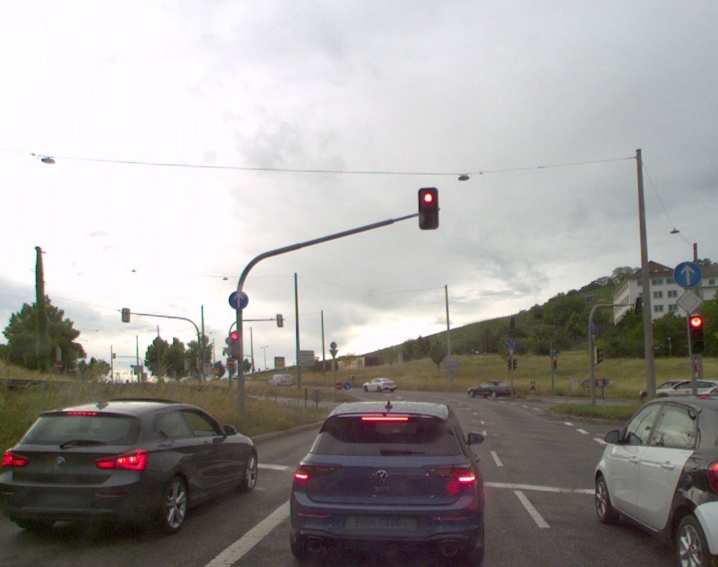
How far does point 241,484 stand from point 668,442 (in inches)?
235

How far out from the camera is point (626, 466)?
5.85 meters

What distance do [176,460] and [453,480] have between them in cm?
334

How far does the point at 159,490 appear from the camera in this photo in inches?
234

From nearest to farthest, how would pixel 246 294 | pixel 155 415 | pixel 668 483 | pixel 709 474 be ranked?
pixel 709 474, pixel 668 483, pixel 155 415, pixel 246 294

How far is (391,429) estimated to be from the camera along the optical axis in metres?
4.99

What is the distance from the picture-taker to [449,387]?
6438 centimetres

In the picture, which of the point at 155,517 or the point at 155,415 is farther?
the point at 155,415

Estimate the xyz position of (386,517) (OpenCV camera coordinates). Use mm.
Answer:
(225, 1852, 4571)

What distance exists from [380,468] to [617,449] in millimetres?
3096

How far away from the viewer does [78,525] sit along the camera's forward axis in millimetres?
5809

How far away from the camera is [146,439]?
6279 mm

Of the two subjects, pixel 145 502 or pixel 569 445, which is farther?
pixel 569 445

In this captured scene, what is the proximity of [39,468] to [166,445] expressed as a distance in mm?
1207

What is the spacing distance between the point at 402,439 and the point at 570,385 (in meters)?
52.6

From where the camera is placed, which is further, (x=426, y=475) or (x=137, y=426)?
(x=137, y=426)

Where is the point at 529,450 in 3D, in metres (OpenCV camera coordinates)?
(4.39, 4.22, 14.67)

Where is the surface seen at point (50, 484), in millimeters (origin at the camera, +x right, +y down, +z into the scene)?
(-3008, 1950, 5777)

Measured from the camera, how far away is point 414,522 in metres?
4.63

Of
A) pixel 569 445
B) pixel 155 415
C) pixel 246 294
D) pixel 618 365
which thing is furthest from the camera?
pixel 618 365

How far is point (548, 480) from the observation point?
1003 cm

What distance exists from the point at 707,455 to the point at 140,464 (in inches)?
205

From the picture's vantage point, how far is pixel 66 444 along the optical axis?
5863 millimetres
